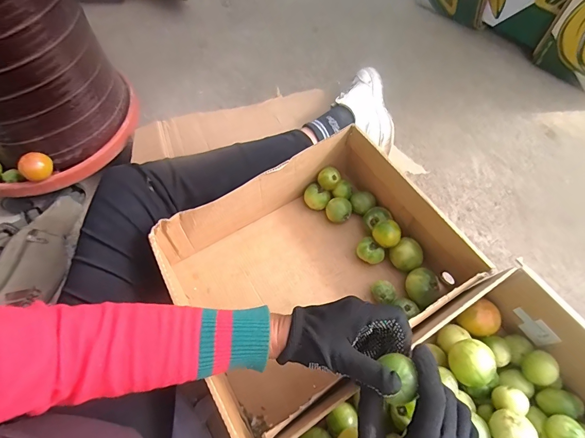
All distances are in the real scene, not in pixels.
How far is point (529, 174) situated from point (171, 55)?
921 millimetres

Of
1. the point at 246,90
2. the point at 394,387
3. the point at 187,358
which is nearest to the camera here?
the point at 394,387

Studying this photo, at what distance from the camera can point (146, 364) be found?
0.302 meters

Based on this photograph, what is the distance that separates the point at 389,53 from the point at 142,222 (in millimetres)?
766

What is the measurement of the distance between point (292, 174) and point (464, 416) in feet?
1.130

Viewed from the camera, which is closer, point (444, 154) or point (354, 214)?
point (354, 214)

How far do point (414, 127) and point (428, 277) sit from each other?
420mm

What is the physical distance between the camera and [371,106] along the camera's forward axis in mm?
611

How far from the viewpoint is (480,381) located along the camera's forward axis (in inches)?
14.35

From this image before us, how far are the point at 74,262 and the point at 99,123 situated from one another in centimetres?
30.4

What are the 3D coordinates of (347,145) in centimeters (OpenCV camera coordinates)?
(8.4, -11.2, 52.8)

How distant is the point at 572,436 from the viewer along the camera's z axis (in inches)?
13.56

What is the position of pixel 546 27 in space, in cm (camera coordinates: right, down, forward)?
(58.4, -44.2, 79.8)

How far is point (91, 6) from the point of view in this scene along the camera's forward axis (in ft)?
3.390

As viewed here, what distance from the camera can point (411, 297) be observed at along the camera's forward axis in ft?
1.544

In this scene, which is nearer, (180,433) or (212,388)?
(212,388)

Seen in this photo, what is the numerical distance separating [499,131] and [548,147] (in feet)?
0.355

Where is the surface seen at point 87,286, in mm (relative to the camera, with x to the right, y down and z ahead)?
(-250, 82, 422)

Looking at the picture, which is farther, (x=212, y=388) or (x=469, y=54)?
(x=469, y=54)

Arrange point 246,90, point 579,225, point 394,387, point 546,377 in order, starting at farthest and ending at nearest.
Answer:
point 246,90 > point 579,225 > point 546,377 > point 394,387

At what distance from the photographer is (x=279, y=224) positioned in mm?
551

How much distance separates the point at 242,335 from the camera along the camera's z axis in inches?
13.63

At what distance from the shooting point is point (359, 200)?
537mm
